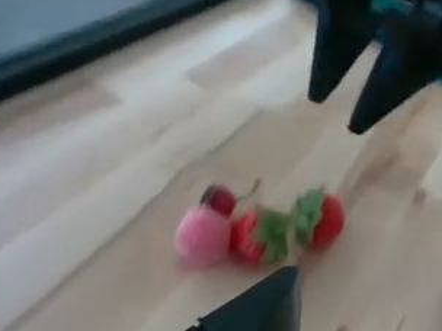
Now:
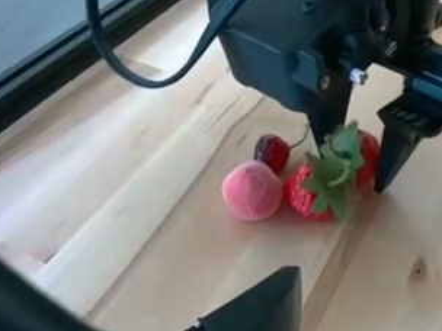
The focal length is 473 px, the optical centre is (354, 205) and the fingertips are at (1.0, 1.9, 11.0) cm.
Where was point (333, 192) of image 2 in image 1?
[280, 243]
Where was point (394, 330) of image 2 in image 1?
out of view
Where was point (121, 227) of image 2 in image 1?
[50, 250]
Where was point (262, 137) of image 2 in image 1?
[211, 185]
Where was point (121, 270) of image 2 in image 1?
[40, 296]
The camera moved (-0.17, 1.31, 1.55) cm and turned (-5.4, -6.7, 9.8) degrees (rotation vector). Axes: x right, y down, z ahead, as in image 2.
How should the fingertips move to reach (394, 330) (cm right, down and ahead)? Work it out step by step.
In image 1: out of view, so can't triangulate
Estimated depth ≈ 23.3 cm
Right of the camera = (x − centre x) × depth / focal length = (394 − 354) × 23.3 / 473 = 2.0 cm
Down from the camera = (y − centre y) × depth / focal length = (330 − 205) × 23.3 / 473 = 6.2 cm
From the fingertips = (right, down, depth) − fingertips = (2.0, 6.2, 23.3) − (1.0, 1.9, 11.0) = (1.0, 4.3, 12.3) cm
If I closed now, would that point be between the fingertips? no
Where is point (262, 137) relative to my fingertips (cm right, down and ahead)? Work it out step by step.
In image 1: (211, 185)
Lens distortion: small
Corrected for the turn = (211, 185) rotated by (5.4, 6.7, -9.8) degrees = (264, 161)
Parallax in y = 161 − 137 = 24 px
Pixels from centre = 161 − 205 = -44 px
Depth = (focal length × move down − pixels from centre × move ahead) / parallax = (473 × 1.31 − (-44) × 1.55) / 24 = (619.63 − (-68.2)) / 24 = 687.83 / 24 = 28.7 cm
Right of the camera = (x − centre x) × depth / focal length = (262 − 354) × 28.7 / 473 = -5.6 cm
Down from the camera = (y − centre y) × depth / focal length = (137 − 205) × 28.7 / 473 = -4.1 cm
From the fingertips = (right, down, depth) − fingertips = (-5.6, -4.1, 28.7) − (1.0, 1.9, 11.0) = (-6.6, -6.0, 17.7) cm
If I closed now, would that point be between the fingertips? no
